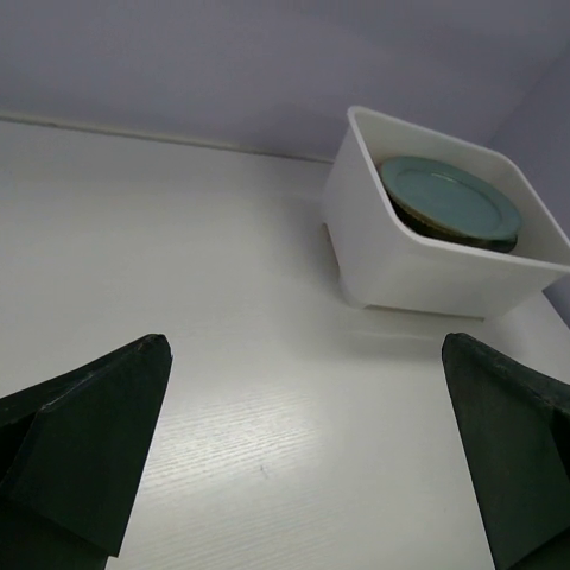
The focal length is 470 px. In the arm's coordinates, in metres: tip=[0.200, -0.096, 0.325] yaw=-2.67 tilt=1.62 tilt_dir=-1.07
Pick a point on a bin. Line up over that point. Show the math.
Bin: at (415, 267)
Spot straight below the gripper: (150, 561)
Gap right in the picture: about 0.218 m
Gap up in the picture: about 0.311 m
Picture right, in the arm's axes = (cos(yaw), sin(yaw)) = (cos(-2.67), sin(-2.67)) = (-0.891, -0.454)
Picture up, in the arm's axes = (-sin(yaw), cos(yaw)) = (0.454, -0.891)
Move = gap right * picture right + gap up * picture up = 0.218 * (-0.891, -0.454) + 0.311 * (0.454, -0.891) = (-0.053, -0.376) m
Target = tip + move = (0.200, -0.096) + (-0.053, -0.376) = (0.147, -0.472) m
Distance to move = sqrt((-0.053)^2 + (-0.376)^2) = 0.380 m
Lined up before the move (within 0.02 m)? 0.380 >= 0.02, so no
